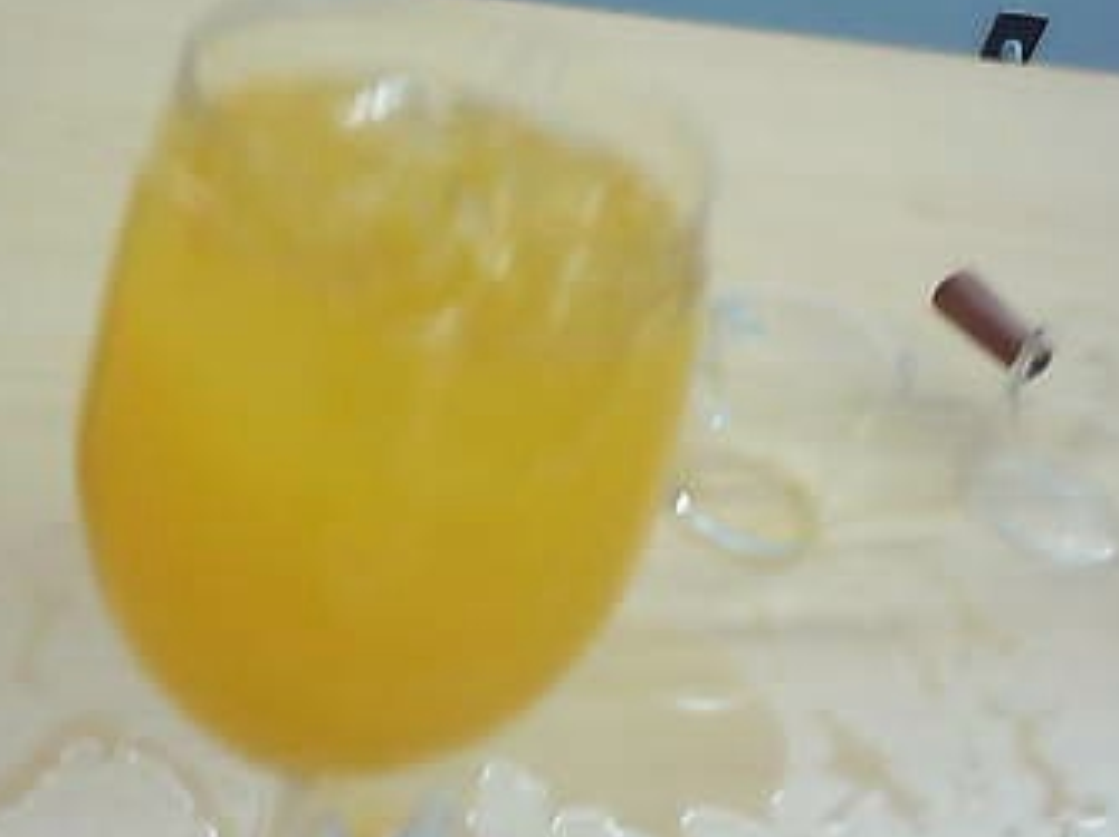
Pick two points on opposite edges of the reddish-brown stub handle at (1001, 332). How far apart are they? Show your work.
Actual span ≈ 4.5 cm
Opposite edges: (946, 281), (1039, 367)
Span in the image = √((1039 − 946)² + (367 − 281)²) = 127 px
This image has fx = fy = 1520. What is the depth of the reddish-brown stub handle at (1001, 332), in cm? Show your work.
Depth = focal length × actual span ÷ span in the image = 1520 × 4.5 ÷ 127 = 53.9 cm
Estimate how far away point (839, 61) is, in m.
0.834
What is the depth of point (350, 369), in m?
0.163
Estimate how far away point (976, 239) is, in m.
0.676
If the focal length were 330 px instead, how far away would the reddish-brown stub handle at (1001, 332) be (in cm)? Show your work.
Depth = focal length × actual span ÷ span in the image = 330 × 4.5 ÷ 127 = 11.7 cm
